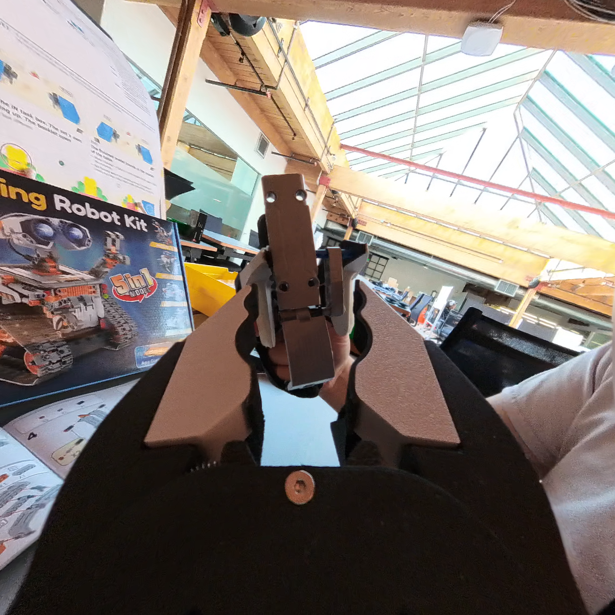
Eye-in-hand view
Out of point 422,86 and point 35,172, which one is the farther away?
Point 422,86
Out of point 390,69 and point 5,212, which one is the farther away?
Point 390,69
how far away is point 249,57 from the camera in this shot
4.03 m
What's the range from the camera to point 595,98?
4.04 m
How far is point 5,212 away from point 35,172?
0.13 m
